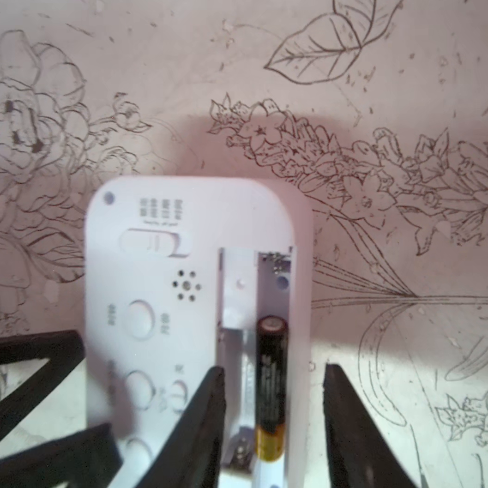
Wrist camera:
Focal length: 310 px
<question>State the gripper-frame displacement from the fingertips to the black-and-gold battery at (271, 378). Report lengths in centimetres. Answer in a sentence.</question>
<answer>Travel 0.1 cm to the left, 0.1 cm up and 0.2 cm forward.</answer>
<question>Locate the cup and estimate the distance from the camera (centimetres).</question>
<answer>I can't tell, because I don't see any cup.</answer>
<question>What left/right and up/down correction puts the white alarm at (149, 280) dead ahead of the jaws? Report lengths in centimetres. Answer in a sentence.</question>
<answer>Correction is 4.2 cm to the left and 2.2 cm up.</answer>
